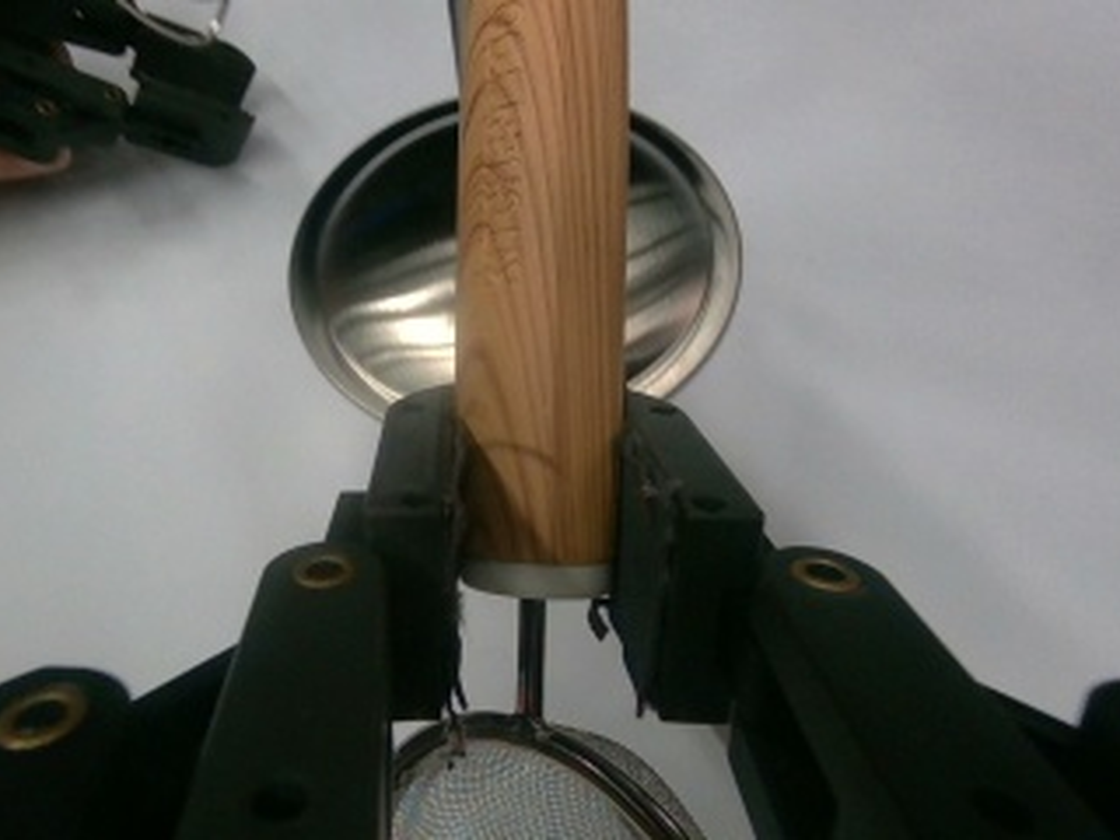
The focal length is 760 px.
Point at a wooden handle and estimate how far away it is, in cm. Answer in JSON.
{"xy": [544, 85], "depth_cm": 9.4}
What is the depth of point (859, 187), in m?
0.250
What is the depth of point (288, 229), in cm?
27.0
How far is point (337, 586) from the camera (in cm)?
7.0
